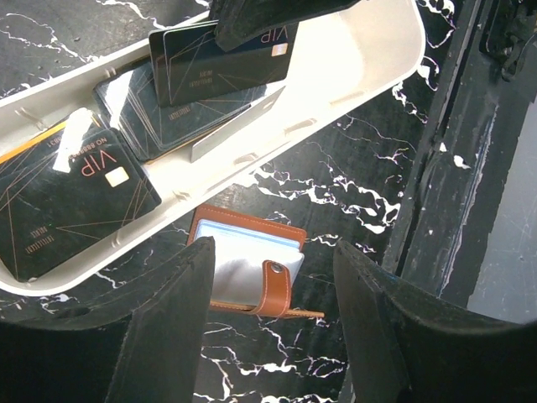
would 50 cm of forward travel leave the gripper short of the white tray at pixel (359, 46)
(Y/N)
N
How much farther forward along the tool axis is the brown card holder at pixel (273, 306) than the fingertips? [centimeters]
2.4
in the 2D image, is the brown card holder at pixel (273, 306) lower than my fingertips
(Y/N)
Y
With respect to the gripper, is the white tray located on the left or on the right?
right
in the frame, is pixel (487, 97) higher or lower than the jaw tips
higher
